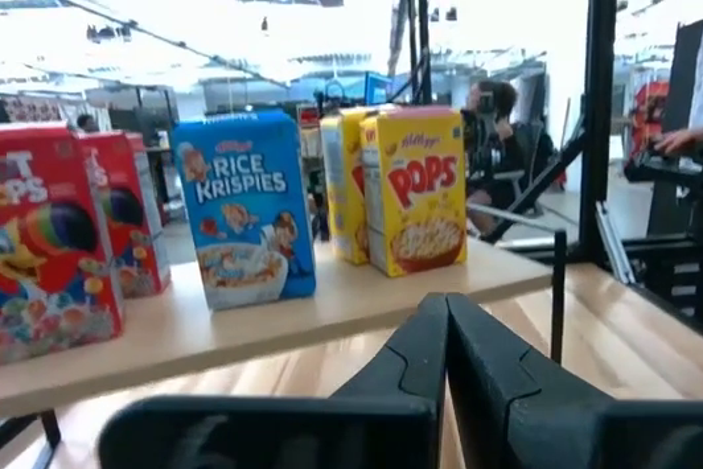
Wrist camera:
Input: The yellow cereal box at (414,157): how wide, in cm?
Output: Roughly 7.7 cm.
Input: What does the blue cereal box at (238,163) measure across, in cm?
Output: Roughly 7.4 cm.
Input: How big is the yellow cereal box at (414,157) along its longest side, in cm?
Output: Roughly 12.4 cm.
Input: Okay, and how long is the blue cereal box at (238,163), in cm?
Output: Roughly 12.2 cm.
